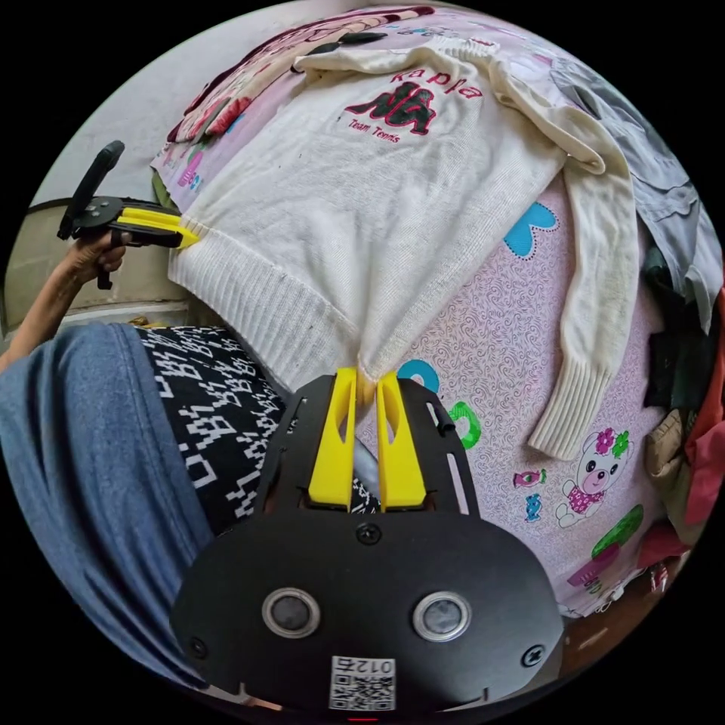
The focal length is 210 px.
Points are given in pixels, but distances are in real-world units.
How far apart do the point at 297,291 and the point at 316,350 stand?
0.283ft

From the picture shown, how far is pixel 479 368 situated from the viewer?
21.7cm

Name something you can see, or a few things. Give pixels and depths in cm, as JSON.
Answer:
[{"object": "sweater", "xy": [377, 204], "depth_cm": 21.8}]

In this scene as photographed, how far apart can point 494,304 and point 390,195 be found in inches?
7.19

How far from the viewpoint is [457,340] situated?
0.727 ft

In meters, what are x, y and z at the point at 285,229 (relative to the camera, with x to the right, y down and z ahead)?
(-0.119, -0.209, 0.266)

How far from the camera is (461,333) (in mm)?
219

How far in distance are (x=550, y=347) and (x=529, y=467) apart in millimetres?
152

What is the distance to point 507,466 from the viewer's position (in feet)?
0.707

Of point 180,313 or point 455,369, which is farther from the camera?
point 180,313

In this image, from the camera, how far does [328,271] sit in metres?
0.251

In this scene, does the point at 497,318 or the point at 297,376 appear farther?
the point at 297,376

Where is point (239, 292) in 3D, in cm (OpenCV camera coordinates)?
(-20.7, -12.6, 30.4)

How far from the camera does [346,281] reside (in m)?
0.244

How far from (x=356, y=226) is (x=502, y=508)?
430 mm

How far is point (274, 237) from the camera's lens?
274 millimetres

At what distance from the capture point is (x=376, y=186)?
21.4 centimetres
